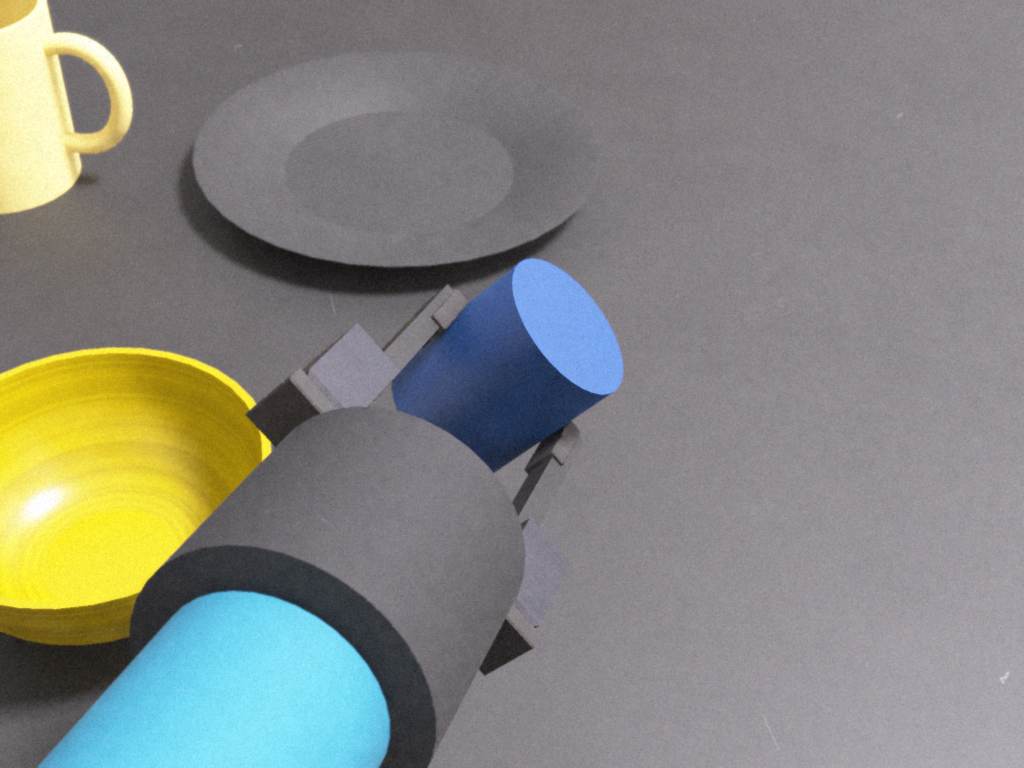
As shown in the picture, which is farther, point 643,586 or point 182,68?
point 182,68

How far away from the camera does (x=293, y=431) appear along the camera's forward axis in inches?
11.99

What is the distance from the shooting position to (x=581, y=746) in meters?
0.424

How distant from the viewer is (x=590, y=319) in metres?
0.392

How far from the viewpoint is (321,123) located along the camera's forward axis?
2.319ft

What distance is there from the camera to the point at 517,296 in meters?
0.366

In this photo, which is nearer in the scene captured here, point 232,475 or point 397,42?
point 232,475

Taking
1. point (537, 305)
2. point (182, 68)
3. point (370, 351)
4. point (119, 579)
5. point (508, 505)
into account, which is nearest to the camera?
point (508, 505)

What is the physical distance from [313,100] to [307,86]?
11 millimetres

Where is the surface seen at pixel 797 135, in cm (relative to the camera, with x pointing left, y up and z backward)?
(-16.4, 14.3, -72.9)

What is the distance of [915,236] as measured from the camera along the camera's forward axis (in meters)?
0.657

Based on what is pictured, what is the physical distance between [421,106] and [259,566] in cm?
51.3

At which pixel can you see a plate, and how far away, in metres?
(397, 158), 0.685 metres

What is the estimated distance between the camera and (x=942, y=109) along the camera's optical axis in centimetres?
75.8

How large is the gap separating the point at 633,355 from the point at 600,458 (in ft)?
0.227

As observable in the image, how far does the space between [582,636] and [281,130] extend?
36.2cm

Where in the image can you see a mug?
(43,109)

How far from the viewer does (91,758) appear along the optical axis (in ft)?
0.686

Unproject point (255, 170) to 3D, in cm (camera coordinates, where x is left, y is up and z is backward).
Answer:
(13.3, 11.1, -66.0)
